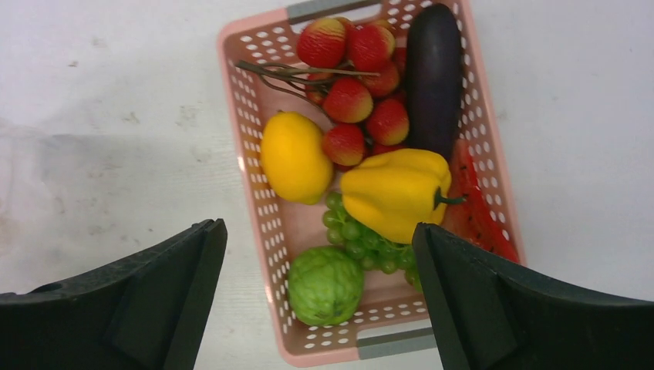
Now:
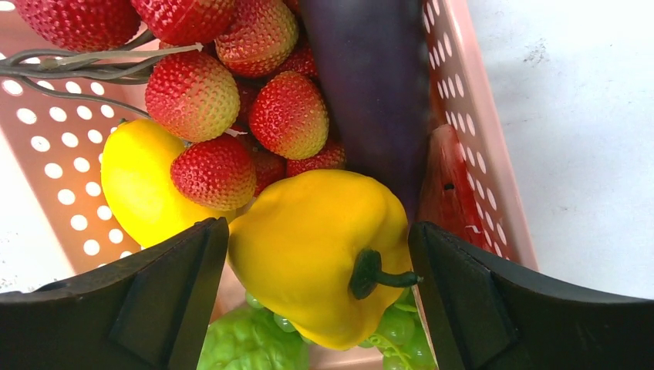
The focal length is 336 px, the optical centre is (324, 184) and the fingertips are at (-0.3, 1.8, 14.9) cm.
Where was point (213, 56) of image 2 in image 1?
[363, 82]
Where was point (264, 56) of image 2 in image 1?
[386, 88]
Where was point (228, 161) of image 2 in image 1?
[356, 138]
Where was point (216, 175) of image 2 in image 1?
[351, 142]
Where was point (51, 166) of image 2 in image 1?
[242, 126]
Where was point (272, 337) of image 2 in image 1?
[348, 257]
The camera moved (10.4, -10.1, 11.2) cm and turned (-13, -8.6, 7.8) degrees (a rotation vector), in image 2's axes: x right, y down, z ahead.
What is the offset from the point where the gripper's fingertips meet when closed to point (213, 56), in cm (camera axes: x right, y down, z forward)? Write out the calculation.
Same point in image 1: (363, 82)
Lens distortion: small
Corrected for the turn = (363, 82) rotated by (13, 8.6, -7.8) degrees = (401, -22)
Shift in x = 401 - 213 = 188 px
Pixels from centre = 401 - 324 = 77 px
Depth = (focal length × move right - pixels from centre × move ahead) / shift = (336 × 10.4 - 77 × 11.2) / 188 = (3494.4 - 862.4) / 188 = 2632 / 188 = 14.0 cm
Right of the camera = (x - centre x) × depth / focal length = (213 - 324) × 14.0 / 336 = -4.6 cm
Down from the camera = (y - centre y) × depth / focal length = (56 - 184) × 14.0 / 336 = -5.3 cm
Offset = (right, down, depth) - fingertips = (-4.6, -5.3, 14.0) - (-0.3, 1.8, 14.9) = (-4.3, -7.1, -0.9) cm
Is that point where the fingertips would close? no
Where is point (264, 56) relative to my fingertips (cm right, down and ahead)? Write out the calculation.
Same point in image 1: (386, 88)
Lens distortion: small
Corrected for the turn = (386, 88) rotated by (13, 8.6, -7.8) degrees = (428, -21)
Shift in x = 428 - 264 = 164 px
Pixels from centre = 428 - 324 = 104 px
Depth = (focal length × move right - pixels from centre × move ahead) / shift = (336 × 10.4 - 104 × 11.2) / 164 = (3494.4 - 1164.8) / 164 = 2329.6 / 164 = 14.2 cm
Right of the camera = (x - centre x) × depth / focal length = (264 - 324) × 14.2 / 336 = -2.5 cm
Down from the camera = (y - centre y) × depth / focal length = (56 - 184) × 14.2 / 336 = -5.4 cm
Offset = (right, down, depth) - fingertips = (-2.5, -5.4, 14.2) - (-0.3, 1.8, 14.9) = (-2.2, -7.2, -0.7) cm
Is that point where the fingertips would close? no
